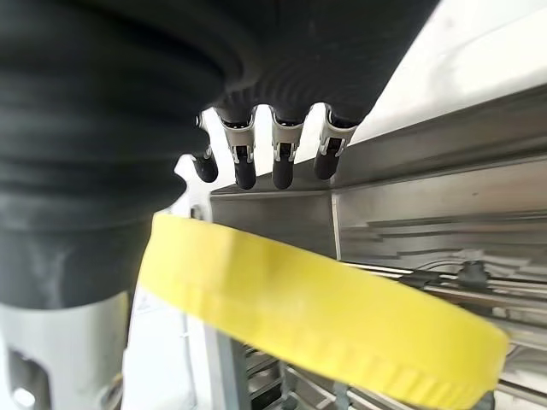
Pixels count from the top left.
depth reading for the spot at (160, 177) ... 6.2 centimetres
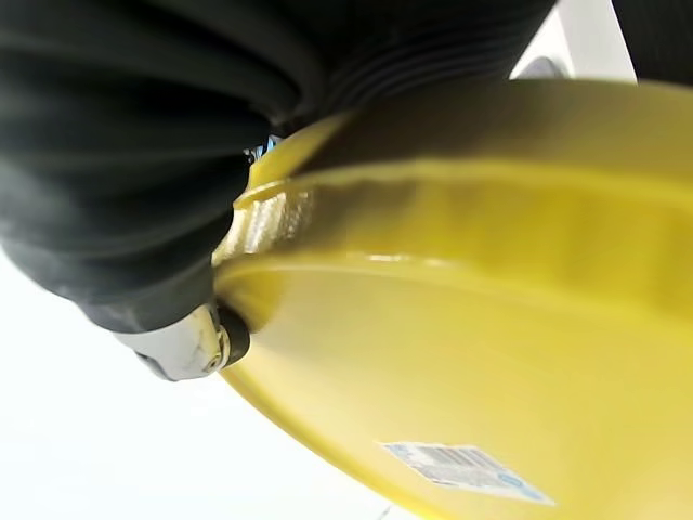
depth reading for the spot at (207, 271) ... 7.5 centimetres
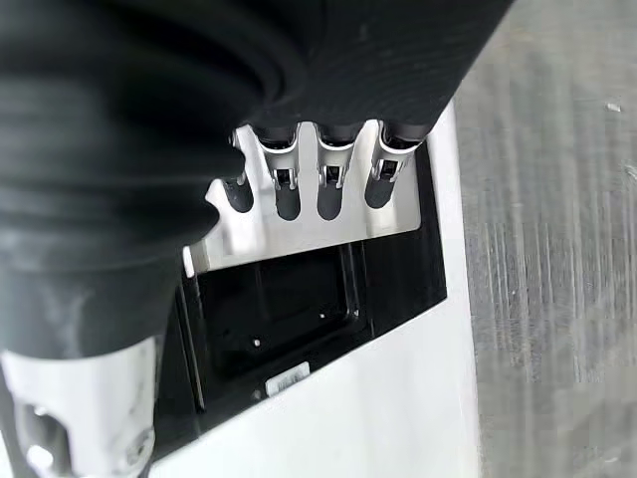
depth reading for the spot at (518, 64) ... 55.7 centimetres
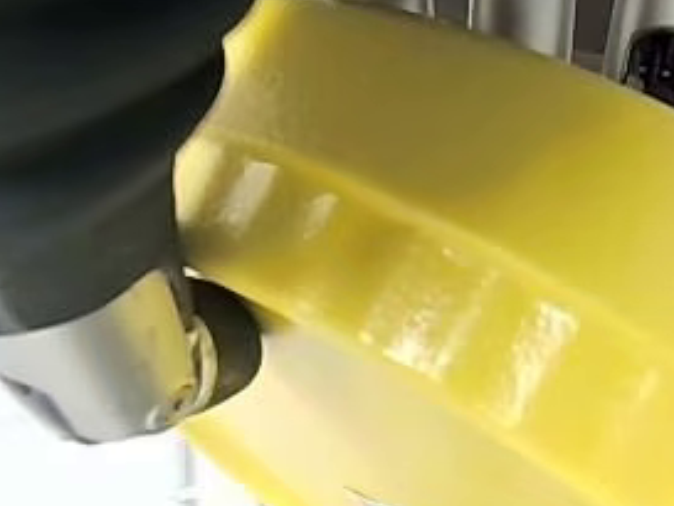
depth reading for the spot at (653, 351) ... 7.6 centimetres
